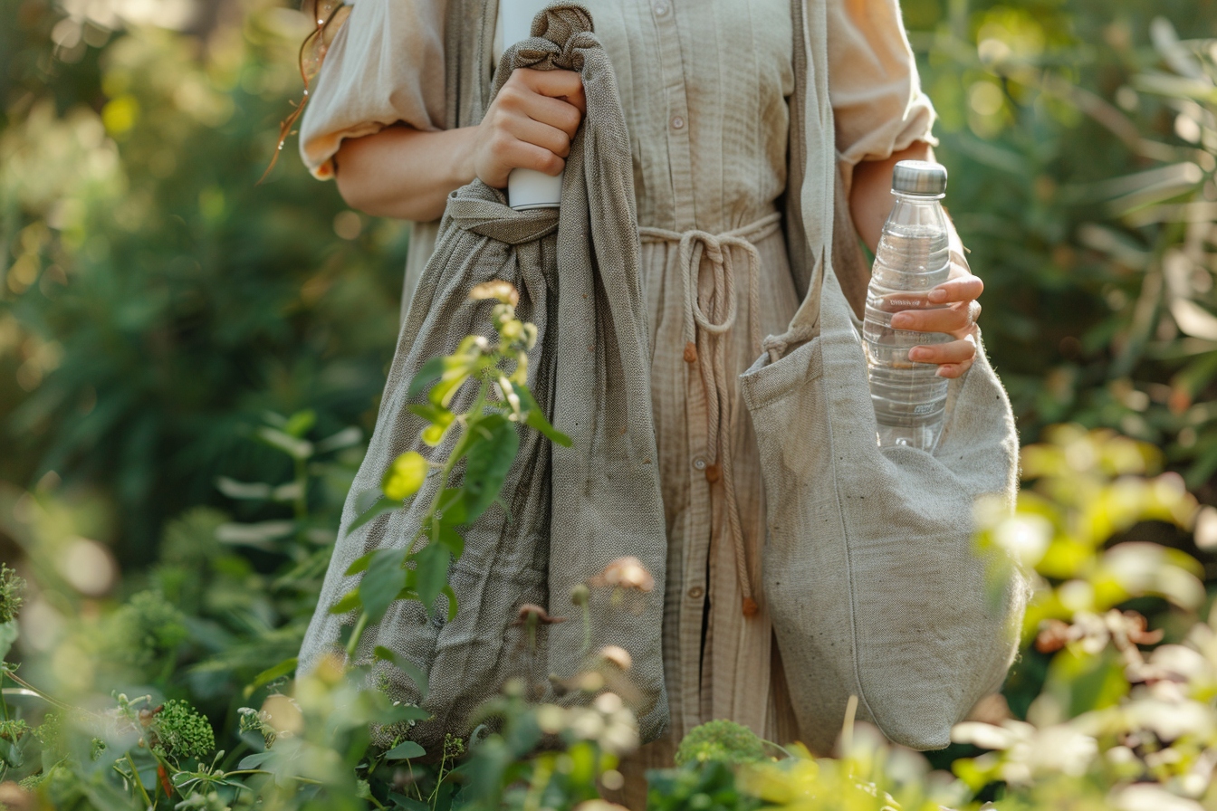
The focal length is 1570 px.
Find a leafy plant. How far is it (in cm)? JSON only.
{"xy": [473, 449], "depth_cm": 102.7}
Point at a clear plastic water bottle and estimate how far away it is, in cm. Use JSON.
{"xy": [899, 292], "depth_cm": 132.2}
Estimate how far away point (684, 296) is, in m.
1.34
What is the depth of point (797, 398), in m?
1.26
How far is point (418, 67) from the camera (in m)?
1.31
